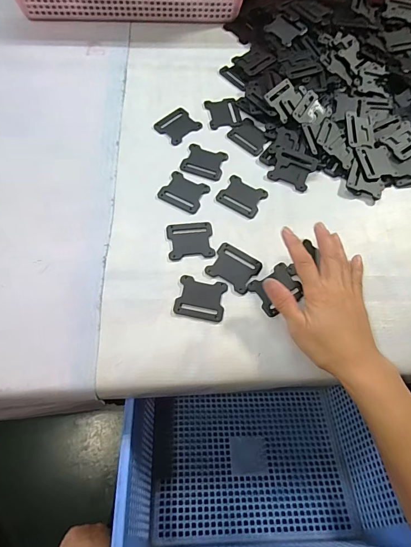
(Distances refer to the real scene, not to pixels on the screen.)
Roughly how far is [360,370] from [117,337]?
228mm

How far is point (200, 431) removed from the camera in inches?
19.28

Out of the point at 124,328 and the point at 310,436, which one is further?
the point at 310,436

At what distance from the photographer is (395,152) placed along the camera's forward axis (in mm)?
459

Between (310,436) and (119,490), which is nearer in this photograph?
(119,490)

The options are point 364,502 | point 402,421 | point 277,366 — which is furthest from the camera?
point 364,502

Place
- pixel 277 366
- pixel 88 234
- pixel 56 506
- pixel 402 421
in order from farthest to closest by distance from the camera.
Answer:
pixel 56 506 > pixel 88 234 > pixel 277 366 > pixel 402 421

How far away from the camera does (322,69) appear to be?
0.500 meters

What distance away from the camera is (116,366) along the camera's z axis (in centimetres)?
34.6

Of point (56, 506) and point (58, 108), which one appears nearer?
point (58, 108)

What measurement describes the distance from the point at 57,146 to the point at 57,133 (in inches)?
0.89

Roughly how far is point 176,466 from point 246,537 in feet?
0.371

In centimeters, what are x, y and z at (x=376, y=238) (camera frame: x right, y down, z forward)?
(20.1, -4.2, 42.2)

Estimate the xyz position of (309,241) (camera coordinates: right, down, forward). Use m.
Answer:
(0.118, -0.036, 0.410)

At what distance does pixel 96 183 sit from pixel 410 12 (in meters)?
0.538

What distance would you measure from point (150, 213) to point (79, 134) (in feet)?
0.500

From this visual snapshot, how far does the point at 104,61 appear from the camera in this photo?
0.519 meters

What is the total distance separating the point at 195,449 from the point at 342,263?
1.009 feet

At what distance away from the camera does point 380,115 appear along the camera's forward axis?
0.486 m

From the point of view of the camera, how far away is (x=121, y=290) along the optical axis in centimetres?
37.9

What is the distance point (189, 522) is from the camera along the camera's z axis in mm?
427

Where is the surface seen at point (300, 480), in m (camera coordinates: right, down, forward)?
(0.122, 0.267, 0.461)

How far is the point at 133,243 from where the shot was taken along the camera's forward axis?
1.319ft
